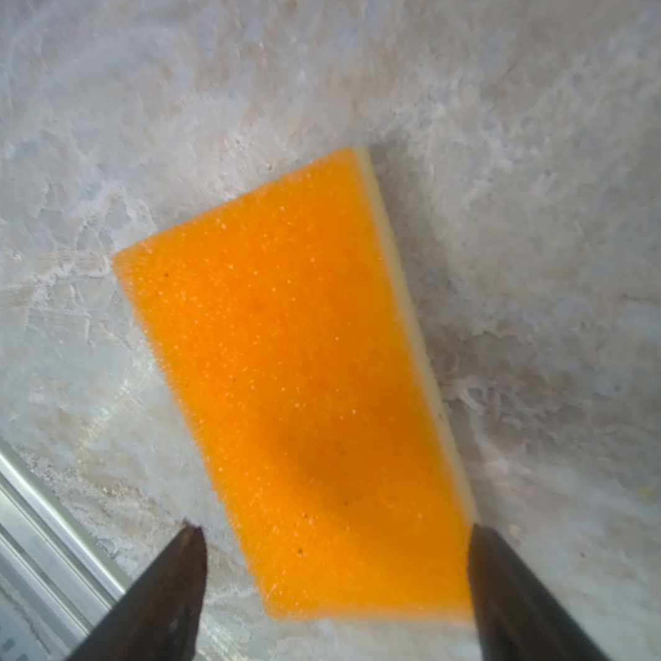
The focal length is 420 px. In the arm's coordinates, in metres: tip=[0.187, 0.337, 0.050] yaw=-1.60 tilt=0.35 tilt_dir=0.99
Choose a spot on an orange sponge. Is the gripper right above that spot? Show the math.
Orange sponge: at (287, 359)
Spot straight below the gripper: (351, 496)
Error right in the picture ≈ -0.017 m
Error up in the picture ≈ 0.036 m
Picture right, in the arm's axes = (cos(yaw), sin(yaw)) = (cos(-1.60), sin(-1.60)) = (-0.029, -1.000)
Picture up, in the arm's axes = (-sin(yaw), cos(yaw)) = (1.000, -0.029)
Move = error right × picture right + error up × picture up = -0.017 × (-0.029, -1.000) + 0.036 × (1.000, -0.029) = (0.036, 0.016) m
Goal = tip + move = (0.187, 0.337) + (0.036, 0.016) = (0.223, 0.353) m
Distance to move = √(0.036² + 0.016²) = 0.039 m
Lined up (within 0.02 m)? 0.039 ≥ 0.02, so no
